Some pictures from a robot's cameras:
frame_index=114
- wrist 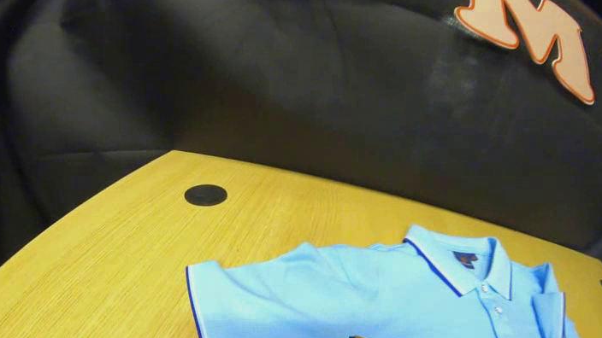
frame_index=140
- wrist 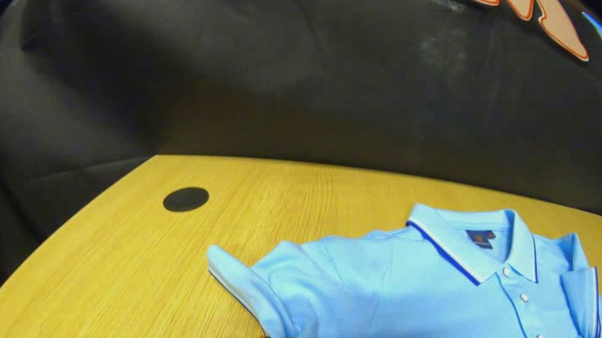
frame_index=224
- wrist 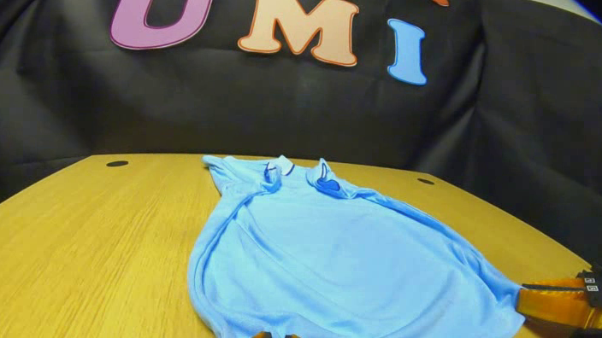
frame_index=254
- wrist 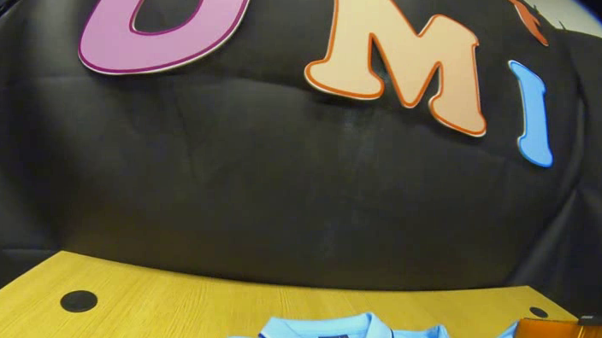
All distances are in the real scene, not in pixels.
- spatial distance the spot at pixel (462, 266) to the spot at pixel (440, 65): 41.4 cm
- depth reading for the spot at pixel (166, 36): 31.2 cm
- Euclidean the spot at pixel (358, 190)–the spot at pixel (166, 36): 37.3 cm
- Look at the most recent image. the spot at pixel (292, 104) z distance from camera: 35.3 cm
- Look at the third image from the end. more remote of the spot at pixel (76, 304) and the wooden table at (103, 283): the wooden table at (103, 283)
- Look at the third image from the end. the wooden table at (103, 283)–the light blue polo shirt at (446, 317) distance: 27.1 cm
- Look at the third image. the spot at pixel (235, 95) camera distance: 68.9 cm
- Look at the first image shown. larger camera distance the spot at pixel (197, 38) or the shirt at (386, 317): the spot at pixel (197, 38)
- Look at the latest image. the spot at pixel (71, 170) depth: 30.9 cm
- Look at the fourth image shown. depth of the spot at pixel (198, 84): 33.1 cm
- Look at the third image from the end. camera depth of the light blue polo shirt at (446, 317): 14.8 cm
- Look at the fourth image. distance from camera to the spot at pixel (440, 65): 37.9 cm
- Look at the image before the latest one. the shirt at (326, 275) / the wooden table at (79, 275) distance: 21.9 cm
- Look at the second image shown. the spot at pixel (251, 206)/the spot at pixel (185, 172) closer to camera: the spot at pixel (251, 206)
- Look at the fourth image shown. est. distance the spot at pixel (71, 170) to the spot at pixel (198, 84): 24.1 cm
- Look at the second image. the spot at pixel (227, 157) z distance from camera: 40.9 cm
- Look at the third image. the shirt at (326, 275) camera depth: 22.0 cm
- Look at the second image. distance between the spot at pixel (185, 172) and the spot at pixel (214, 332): 27.3 cm
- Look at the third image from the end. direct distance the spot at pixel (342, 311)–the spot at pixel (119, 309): 16.3 cm
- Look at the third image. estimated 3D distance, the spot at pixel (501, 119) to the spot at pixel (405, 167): 41.8 cm
